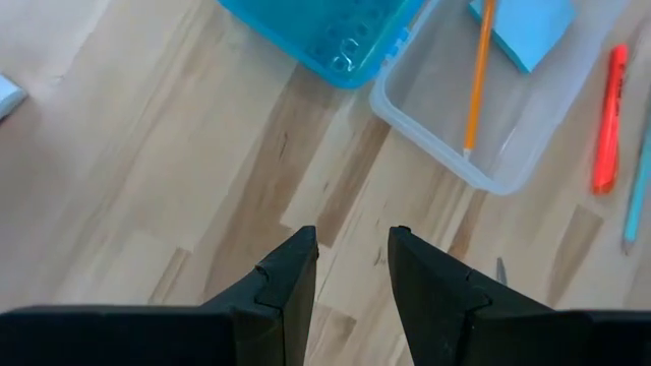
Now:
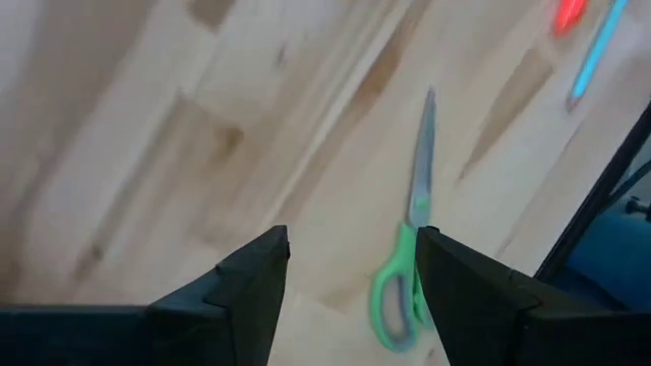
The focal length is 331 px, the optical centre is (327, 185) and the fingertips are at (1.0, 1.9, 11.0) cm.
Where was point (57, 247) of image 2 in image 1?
out of view
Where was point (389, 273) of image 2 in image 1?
out of view
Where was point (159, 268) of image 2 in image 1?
out of view
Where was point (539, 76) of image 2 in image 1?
[592, 225]
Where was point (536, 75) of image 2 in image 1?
[589, 225]
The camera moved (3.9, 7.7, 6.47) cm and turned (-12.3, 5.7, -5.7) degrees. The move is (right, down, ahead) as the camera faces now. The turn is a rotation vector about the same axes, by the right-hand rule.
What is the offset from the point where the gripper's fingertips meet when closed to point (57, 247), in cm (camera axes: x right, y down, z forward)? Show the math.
Match in image 1: out of view, so can't triangulate
Depth ≈ 18.5 cm
Right of the camera ≈ -15.3 cm
Down from the camera ≈ 3.5 cm
Offset = (right, down, depth) − fingertips = (-15.3, 3.5, 18.5) − (1.0, 1.9, 11.0) = (-16.3, 1.6, 7.5) cm
Between the fingers? no
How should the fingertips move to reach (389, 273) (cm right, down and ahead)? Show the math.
Match in image 1: out of view, so can't triangulate
Depth ≈ 24.7 cm
Right of the camera = (x − centre x) × depth / focal length = (389 − 327) × 24.7 / 331 = 4.6 cm
Down from the camera = (y − centre y) × depth / focal length = (273 − 185) × 24.7 / 331 = 6.6 cm
Offset = (right, down, depth) − fingertips = (4.6, 6.6, 24.7) − (1.0, 1.9, 11.0) = (3.6, 4.7, 13.7) cm
Between the fingers? no
